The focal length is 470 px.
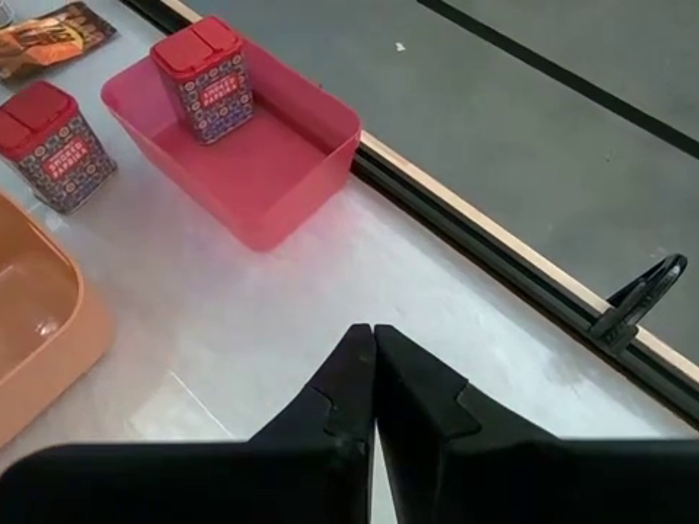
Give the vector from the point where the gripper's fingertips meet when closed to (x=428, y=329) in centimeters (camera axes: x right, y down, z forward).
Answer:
(5.3, 3.3, 25.2)

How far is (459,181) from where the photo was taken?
1512 mm

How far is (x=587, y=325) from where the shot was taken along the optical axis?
35.5 centimetres

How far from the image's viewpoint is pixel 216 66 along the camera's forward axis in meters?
0.37

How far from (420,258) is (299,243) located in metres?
0.10

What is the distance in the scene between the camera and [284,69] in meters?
0.38

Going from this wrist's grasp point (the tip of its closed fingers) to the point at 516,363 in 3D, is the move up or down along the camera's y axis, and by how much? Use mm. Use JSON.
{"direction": "down", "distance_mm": 56}

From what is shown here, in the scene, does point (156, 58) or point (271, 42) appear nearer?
point (156, 58)

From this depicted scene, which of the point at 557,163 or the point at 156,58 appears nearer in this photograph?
the point at 156,58

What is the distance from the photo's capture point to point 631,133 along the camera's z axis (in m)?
1.63

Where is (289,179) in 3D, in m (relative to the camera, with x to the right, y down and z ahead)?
(-0.053, -0.072, 0.413)

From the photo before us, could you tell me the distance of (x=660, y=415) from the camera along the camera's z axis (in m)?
0.34

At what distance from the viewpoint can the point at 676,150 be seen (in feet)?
5.26

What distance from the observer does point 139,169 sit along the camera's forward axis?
420mm

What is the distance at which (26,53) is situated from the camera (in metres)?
0.46

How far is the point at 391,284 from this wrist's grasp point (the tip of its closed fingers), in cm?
26.9

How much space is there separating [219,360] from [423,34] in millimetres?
1805

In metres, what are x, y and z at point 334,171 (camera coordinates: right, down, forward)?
(-0.012, -0.072, 0.374)

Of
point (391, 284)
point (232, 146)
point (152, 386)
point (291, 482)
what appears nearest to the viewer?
point (291, 482)

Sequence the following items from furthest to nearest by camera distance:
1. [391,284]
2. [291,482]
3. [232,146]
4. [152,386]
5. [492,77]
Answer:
[492,77]
[232,146]
[391,284]
[152,386]
[291,482]

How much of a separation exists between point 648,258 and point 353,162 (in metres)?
1.32

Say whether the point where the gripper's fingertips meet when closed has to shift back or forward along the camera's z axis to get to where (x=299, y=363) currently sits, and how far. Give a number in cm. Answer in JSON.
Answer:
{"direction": "forward", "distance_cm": 23.7}

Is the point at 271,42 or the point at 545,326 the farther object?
the point at 271,42

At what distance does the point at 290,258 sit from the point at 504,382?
187 mm

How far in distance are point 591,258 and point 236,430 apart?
133.7 centimetres

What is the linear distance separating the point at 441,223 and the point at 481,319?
3.26 inches

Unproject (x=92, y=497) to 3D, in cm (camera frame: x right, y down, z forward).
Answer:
(-2.0, 1.8, 3.6)
